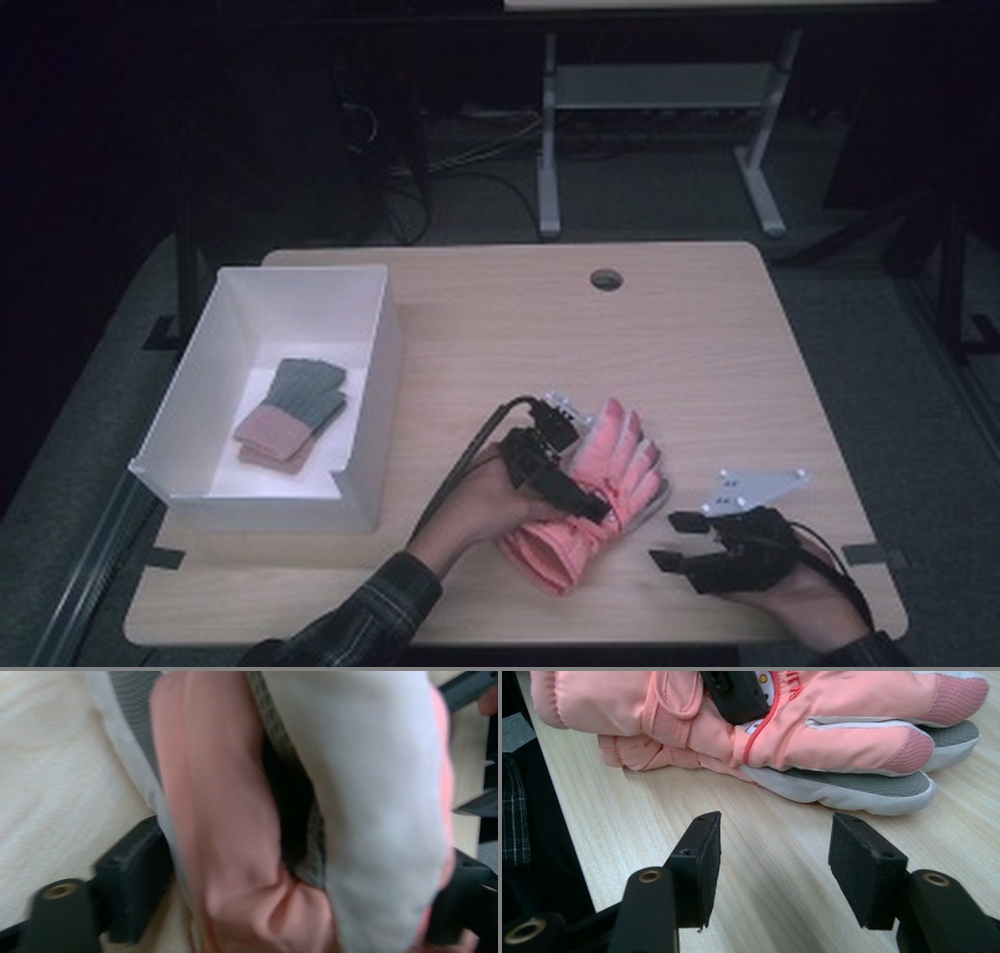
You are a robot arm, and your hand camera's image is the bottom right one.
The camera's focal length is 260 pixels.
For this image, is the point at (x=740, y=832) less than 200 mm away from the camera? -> yes
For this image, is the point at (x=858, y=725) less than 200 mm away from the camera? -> yes
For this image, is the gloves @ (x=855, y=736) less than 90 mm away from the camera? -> no
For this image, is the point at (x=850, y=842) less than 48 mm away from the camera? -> no
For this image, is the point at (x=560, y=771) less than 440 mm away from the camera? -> yes
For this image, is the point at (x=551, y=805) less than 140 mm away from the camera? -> no
